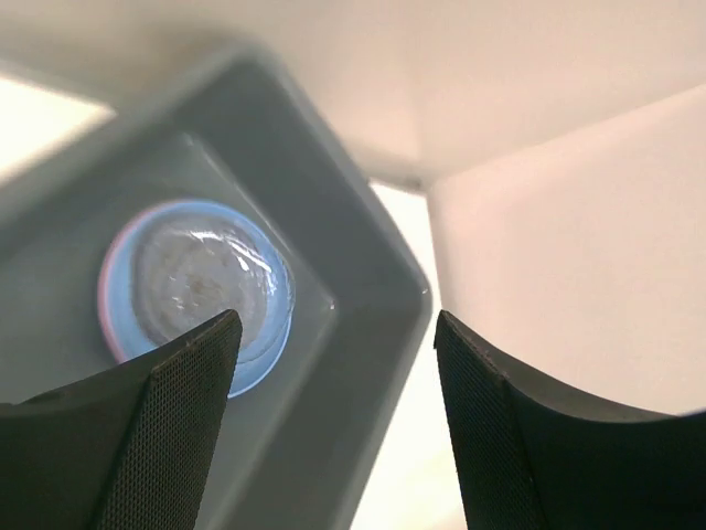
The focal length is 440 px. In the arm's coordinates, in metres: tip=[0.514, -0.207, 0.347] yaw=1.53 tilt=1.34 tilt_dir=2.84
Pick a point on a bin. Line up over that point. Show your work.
Bin: at (363, 275)
Spot straight below the gripper: (57, 374)
Error right in the image ≈ 0.293 m
Error up in the image ≈ 0.144 m
Image right, in the arm's axes = (cos(yaw), sin(yaw)) = (cos(1.53), sin(1.53)) = (0.041, 0.999)
Image up, in the arm's axes = (-sin(yaw), cos(yaw)) = (-0.999, 0.041)
Move = error right × image right + error up × image up = 0.293 × (0.041, 0.999) + 0.144 × (-0.999, 0.041) = (-0.132, 0.299) m
Goal = tip + move = (0.514, -0.207) + (-0.132, 0.299) = (0.382, 0.092) m
Length of the move = √((-0.132)² + 0.299²) = 0.327 m
Lined up before moving (within 0.02 m)? 0.327 ≥ 0.02, so no
